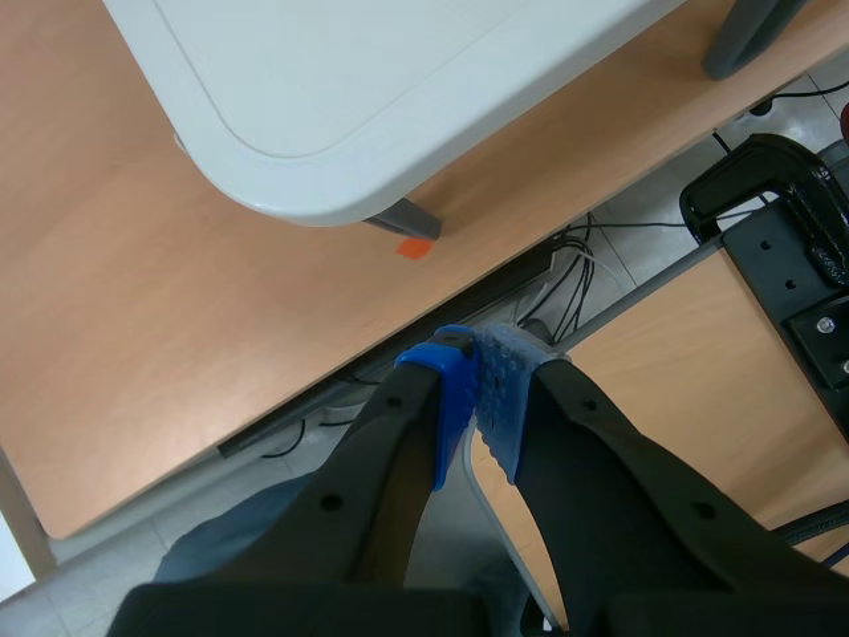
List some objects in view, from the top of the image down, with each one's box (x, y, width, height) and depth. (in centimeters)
1. white plastic step stool: [105, 0, 578, 236]; 19.4 cm
2. black metal clamp: [681, 134, 168, 305]; 33.8 cm
3. orange sticky note: [397, 238, 37, 22]; 41.8 cm

